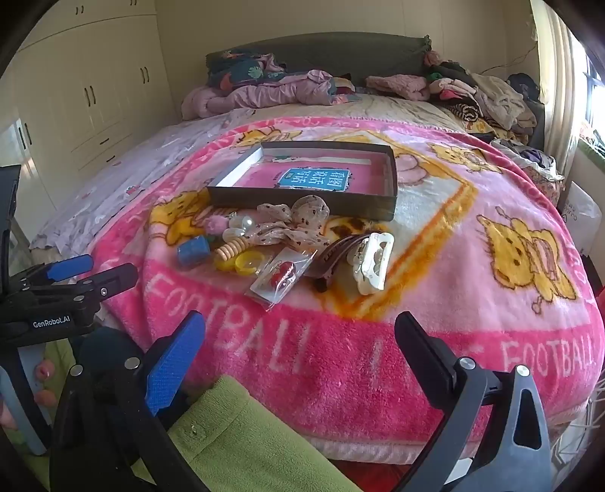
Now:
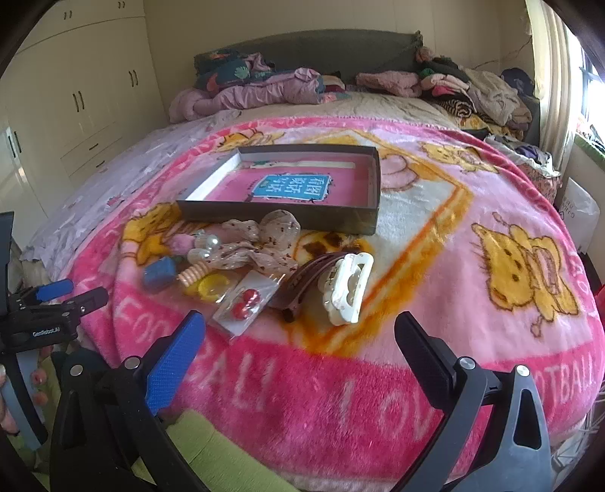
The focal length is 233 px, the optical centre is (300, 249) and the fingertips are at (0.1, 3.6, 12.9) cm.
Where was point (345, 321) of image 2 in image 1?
[373, 288]
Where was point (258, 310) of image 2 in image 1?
[294, 280]
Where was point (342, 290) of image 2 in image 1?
[370, 262]
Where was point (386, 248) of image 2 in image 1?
[403, 231]
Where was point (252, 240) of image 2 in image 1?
[285, 221]
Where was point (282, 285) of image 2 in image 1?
[315, 259]
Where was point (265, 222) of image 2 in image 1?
[297, 206]
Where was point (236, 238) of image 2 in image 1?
[270, 219]
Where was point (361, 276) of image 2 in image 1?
[384, 252]
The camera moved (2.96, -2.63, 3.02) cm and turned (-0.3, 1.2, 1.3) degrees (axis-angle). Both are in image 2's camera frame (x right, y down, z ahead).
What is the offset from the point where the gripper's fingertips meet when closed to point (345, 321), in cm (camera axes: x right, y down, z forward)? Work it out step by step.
Same point in image 1: (373, 288)
Lens distortion: small
With the camera's turn undone = (373, 288) rotated by (0.3, -1.2, -1.3) degrees = (368, 285)
Shift in y = 285 - 321 = -36 px
Pixels from centre = 285 - 249 = 36 px
Depth = (focal length * move down - pixels from centre * move ahead) / shift = (233 * (-2.63) - 36 * 3.02) / (-36) = (-612.79 - 108.72) / (-36) = -721.51 / (-36) = 20.0 cm
Right of the camera: about 4.1 cm
Down from the camera: about 6.5 cm
From the fingertips = (right, down, depth) - fingertips = (4.1, 6.5, 20.0) - (0.1, 3.6, 12.9) = (4.0, 2.9, 7.1) cm
Between the fingers? no
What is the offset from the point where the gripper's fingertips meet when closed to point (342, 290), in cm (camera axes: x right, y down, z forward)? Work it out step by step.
Same point in image 1: (370, 262)
Lens distortion: small
With the camera's turn undone = (370, 262) rotated by (0.3, -1.2, -1.3) degrees = (365, 259)
Shift in y = 259 - 290 = -31 px
Pixels from centre = 259 - 249 = 10 px
Depth = (focal length * move down - pixels from centre * move ahead) / shift = (233 * (-2.63) - 10 * 3.02) / (-31) = (-612.79 - 30.2) / (-31) = -642.99 / (-31) = 20.7 cm
Right of the camera: about 3.9 cm
Down from the camera: about 3.7 cm
From the fingertips = (right, down, depth) - fingertips = (3.9, 3.7, 20.7) - (0.1, 3.6, 12.9) = (3.8, 0.1, 7.8) cm
Between the fingers? no
